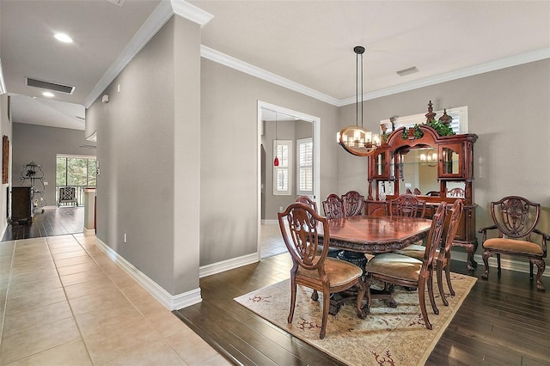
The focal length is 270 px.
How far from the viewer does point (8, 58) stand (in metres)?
3.62

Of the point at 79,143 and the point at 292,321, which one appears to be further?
the point at 79,143

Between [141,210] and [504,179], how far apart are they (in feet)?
16.0

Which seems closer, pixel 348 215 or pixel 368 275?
pixel 368 275

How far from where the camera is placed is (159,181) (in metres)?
2.78

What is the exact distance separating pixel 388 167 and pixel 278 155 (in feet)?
12.3

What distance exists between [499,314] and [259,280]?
238cm

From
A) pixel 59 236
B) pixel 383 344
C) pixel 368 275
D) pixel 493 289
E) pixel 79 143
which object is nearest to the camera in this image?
pixel 383 344

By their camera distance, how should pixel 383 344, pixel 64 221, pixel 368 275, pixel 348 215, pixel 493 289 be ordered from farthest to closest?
pixel 64 221, pixel 348 215, pixel 493 289, pixel 368 275, pixel 383 344

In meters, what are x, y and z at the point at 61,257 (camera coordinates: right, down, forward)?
(-3.34, 1.16, 4.21)

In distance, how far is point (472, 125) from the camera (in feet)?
13.4

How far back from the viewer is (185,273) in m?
2.61

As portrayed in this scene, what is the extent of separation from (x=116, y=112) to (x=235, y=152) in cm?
189

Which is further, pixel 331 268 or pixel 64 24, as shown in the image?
pixel 64 24

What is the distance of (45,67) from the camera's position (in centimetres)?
391

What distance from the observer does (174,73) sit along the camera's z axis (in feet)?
8.32

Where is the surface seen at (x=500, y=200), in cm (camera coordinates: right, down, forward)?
(309, 24, 369)

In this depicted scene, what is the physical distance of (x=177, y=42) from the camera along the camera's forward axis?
8.38 feet

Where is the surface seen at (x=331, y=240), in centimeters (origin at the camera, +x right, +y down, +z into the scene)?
(49, 50, 236)

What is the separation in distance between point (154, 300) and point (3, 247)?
13.1 feet

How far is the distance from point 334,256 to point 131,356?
2.26 metres

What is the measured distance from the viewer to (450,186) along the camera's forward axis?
421 cm

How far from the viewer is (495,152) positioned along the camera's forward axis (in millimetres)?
3885
